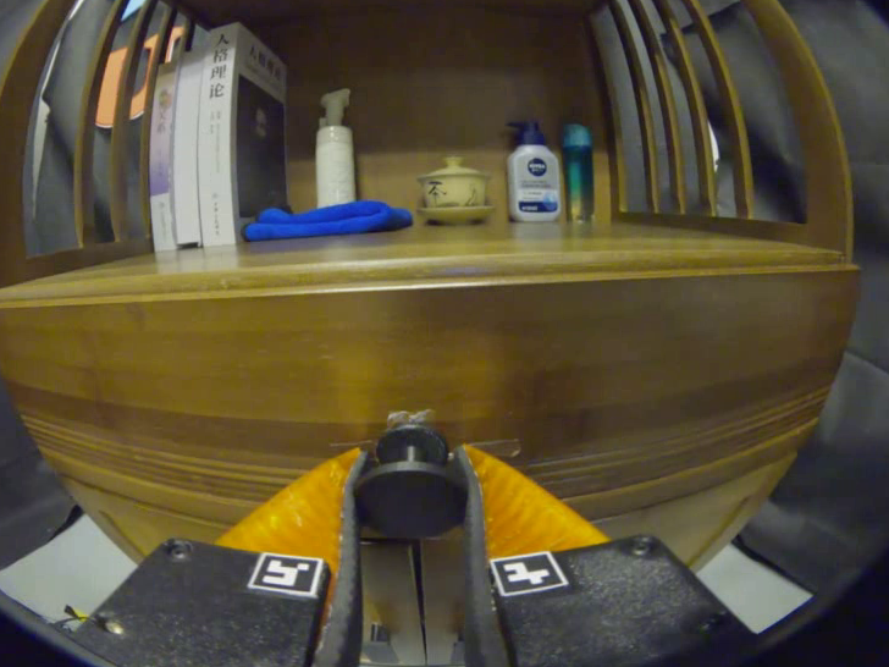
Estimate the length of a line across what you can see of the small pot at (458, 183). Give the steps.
Actual size ≈ 7.1 cm
Opposite edges: (419, 182), (486, 182)
Size in the image = 486 − 419 = 67 px
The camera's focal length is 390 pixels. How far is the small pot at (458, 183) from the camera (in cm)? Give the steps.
Distance from the camera = focal length × actual size ÷ size in the image = 390 × 7.1 ÷ 67 = 41.3 cm
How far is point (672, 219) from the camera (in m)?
0.33
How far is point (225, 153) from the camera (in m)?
0.30
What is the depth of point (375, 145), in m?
0.45
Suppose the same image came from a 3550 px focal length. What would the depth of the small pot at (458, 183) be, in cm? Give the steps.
Distance from the camera = focal length × actual size ÷ size in the image = 3550 × 7.1 ÷ 67 = 376.2 cm
